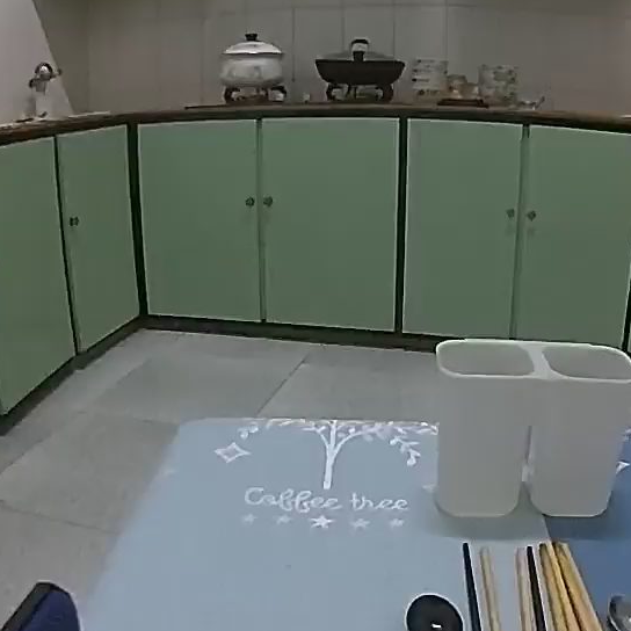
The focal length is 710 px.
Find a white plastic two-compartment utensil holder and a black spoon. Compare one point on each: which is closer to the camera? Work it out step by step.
White plastic two-compartment utensil holder: pixel (549, 399), depth ≈ 50.5 cm
Black spoon: pixel (433, 624), depth ≈ 41.7 cm
Compare the depths: 41.7 < 50.5
Closer: black spoon
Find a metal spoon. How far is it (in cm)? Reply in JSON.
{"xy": [626, 618], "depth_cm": 42.0}
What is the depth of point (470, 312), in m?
2.226
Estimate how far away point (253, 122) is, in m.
2.138
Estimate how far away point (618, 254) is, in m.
2.038
